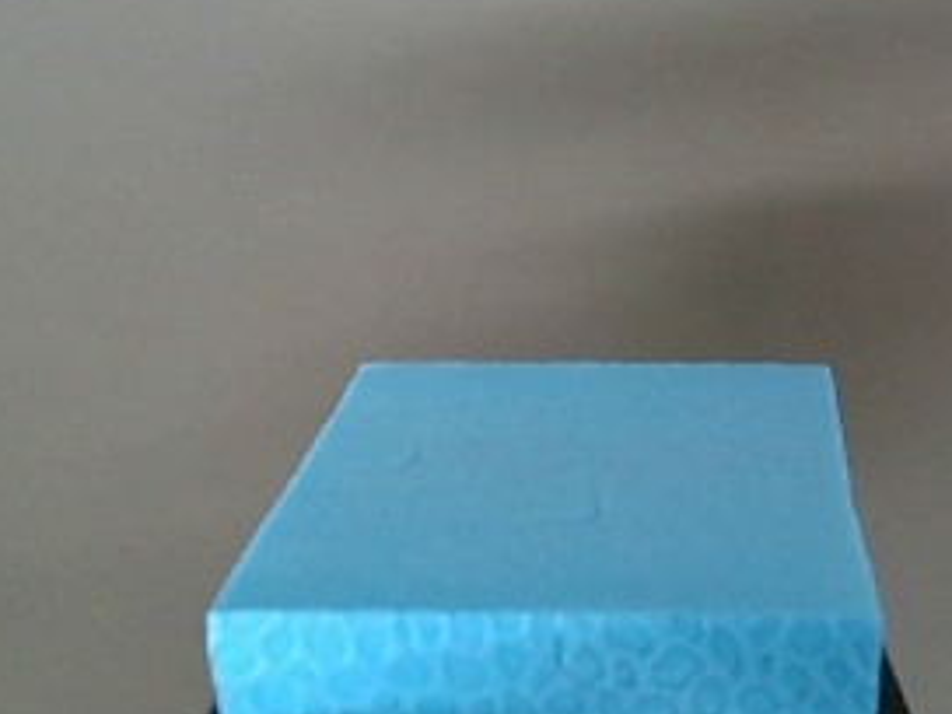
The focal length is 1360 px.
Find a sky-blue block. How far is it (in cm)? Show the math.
Pixel: (547, 635)
Edge pixels: (215, 673), (876, 673)
Apparent size = 876 − 215 = 661 px
True size ≈ 5.7 cm
Distance from the camera = focal length × true size / apparent size = 1360 × 5.7 / 661 = 11.7 cm
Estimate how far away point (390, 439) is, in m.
0.151
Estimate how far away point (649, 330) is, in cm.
36.8
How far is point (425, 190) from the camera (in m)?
0.357
